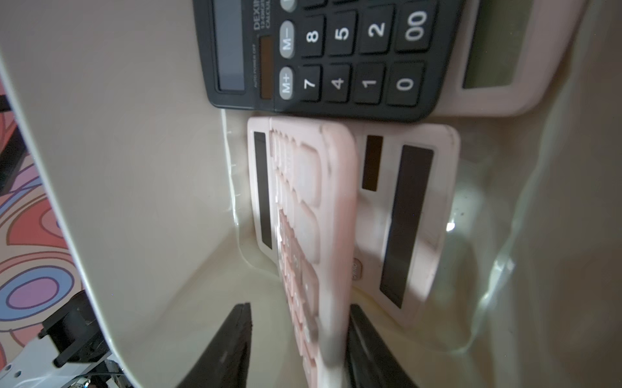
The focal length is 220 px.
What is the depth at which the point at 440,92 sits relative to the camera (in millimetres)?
99

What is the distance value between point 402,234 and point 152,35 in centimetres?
18.0

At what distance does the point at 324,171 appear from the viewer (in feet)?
0.20

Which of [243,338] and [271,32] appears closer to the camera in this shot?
[243,338]

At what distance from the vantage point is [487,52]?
0.09 metres

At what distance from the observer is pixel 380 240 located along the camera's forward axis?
0.14m

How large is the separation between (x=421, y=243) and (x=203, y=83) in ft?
0.56

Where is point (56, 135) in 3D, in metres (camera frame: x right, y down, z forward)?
(-0.114, -0.025, 0.101)

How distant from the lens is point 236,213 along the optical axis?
196mm

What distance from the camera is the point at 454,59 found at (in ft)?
0.31

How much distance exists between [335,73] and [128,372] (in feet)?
0.65

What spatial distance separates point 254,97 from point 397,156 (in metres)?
0.10

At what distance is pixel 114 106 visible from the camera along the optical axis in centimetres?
11.7

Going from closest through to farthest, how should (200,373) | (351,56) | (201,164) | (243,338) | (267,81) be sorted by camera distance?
1. (200,373)
2. (243,338)
3. (351,56)
4. (267,81)
5. (201,164)

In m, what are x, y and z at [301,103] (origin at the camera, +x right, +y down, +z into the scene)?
(0.001, -0.051, 0.130)

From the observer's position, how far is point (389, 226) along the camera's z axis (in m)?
0.13

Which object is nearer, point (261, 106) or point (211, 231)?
point (261, 106)
